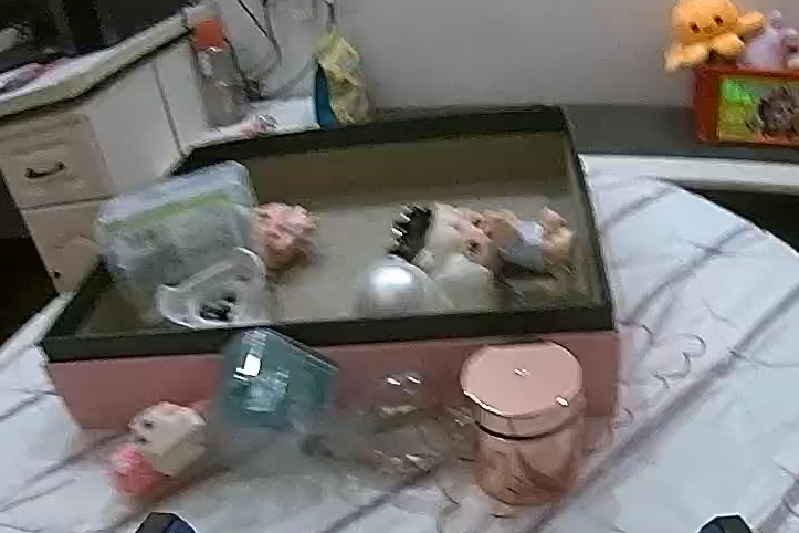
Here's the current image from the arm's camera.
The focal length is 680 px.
1. Which of the silver ball or the rose-gold cylinder at pixel (523,394) survives longer if the picture is cropped downward from its top?
the rose-gold cylinder
2. Gust hitting the rose-gold cylinder at pixel (523,394) on its outward-facing side: would it move left or right in the photo?
left
3. If the robot visits the rose-gold cylinder at pixel (523,394) first and then the silver ball, which way does it travel between them, right or left?
left
